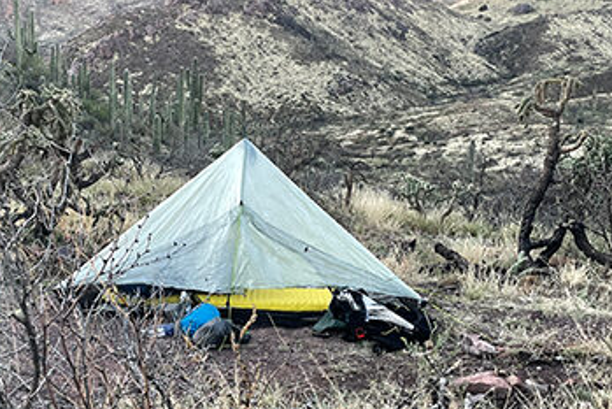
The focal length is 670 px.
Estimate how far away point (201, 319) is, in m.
4.953
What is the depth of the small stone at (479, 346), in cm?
448.8
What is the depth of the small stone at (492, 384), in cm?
339.8
